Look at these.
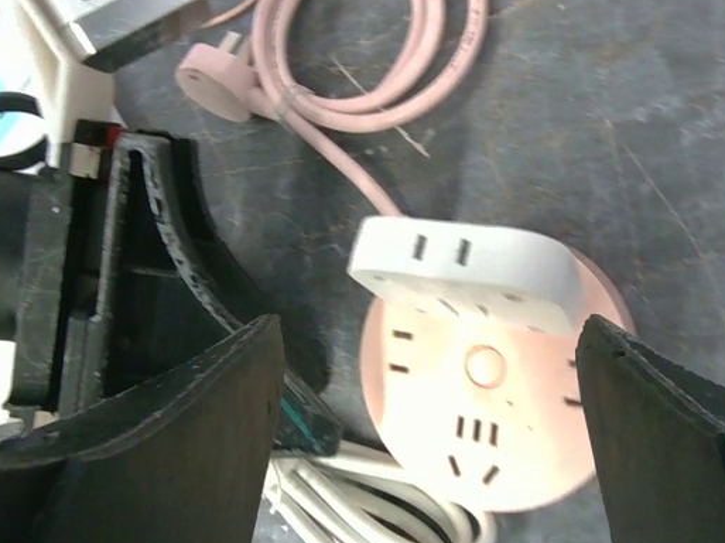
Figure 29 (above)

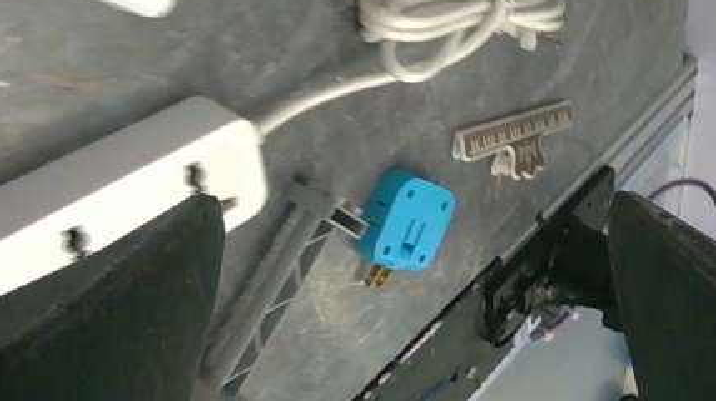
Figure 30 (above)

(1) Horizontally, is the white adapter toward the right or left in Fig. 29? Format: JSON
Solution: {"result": "right"}
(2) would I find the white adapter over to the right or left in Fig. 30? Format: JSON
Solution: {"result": "left"}
